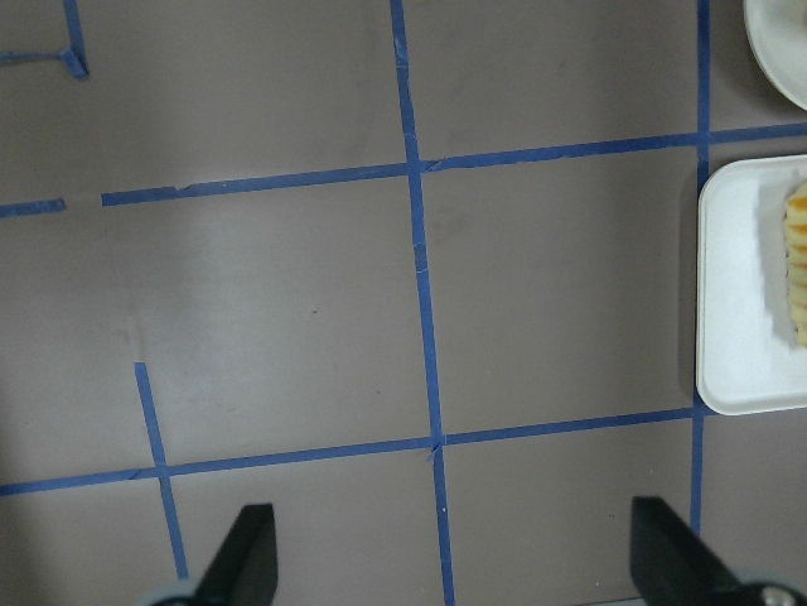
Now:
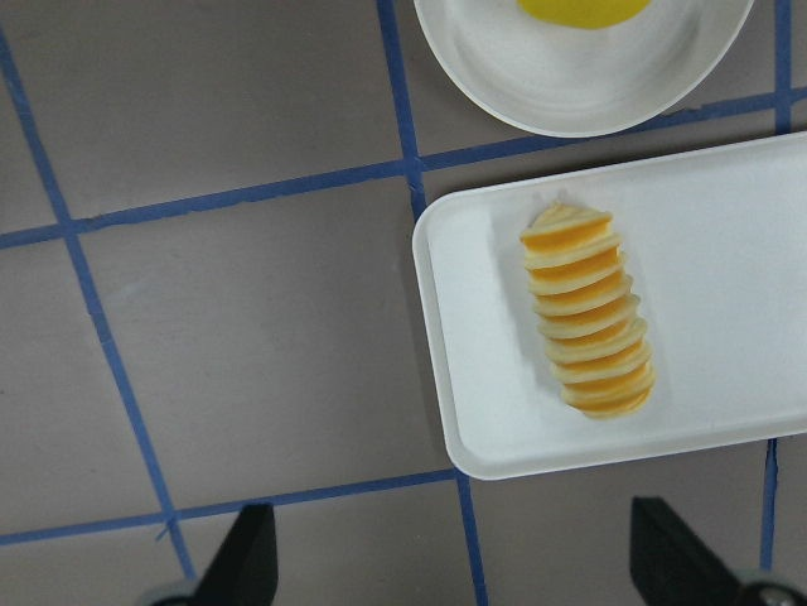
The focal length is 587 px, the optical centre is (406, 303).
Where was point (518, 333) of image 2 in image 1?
[765, 286]
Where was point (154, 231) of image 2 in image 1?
[486, 176]
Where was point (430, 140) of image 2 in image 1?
[720, 119]
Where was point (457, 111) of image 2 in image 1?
[744, 98]
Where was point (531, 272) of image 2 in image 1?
[794, 227]
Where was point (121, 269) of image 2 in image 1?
[450, 207]
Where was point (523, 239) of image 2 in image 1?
[792, 201]
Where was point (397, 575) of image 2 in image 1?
[627, 509]
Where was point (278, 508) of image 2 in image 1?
[539, 437]
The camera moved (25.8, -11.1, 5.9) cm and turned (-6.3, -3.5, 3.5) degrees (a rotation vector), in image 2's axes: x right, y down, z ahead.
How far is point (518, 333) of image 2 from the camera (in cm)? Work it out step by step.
In image 1: (765, 286)
Lens distortion: small
With the camera's turn undone = (765, 286) rotated by (6.3, 3.5, -3.5) degrees = (817, 195)
Disparity in x = 817 − 518 = 299 px
Pixels from centre = 817 − 406 = 411 px
Depth = (focal length × move right − pixels from centre × move ahead) / disparity = (587 × 25.8 − 411 × 5.9) / 299 = (15144.6 − 2424.9) / 299 = 12719.7 / 299 = 42.5 cm
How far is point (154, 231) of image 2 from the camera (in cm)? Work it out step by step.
In image 1: (486, 176)
Lens distortion: small
With the camera's turn undone = (486, 176) rotated by (6.3, 3.5, -3.5) degrees = (516, 99)
Disparity in x = 516 − 154 = 362 px
Pixels from centre = 516 − 406 = 110 px
Depth = (focal length × move right − pixels from centre × move ahead) / disparity = (587 × 25.8 − 110 × 5.9) / 362 = (15144.6 − 649) / 362 = 14495.6 / 362 = 40.0 cm
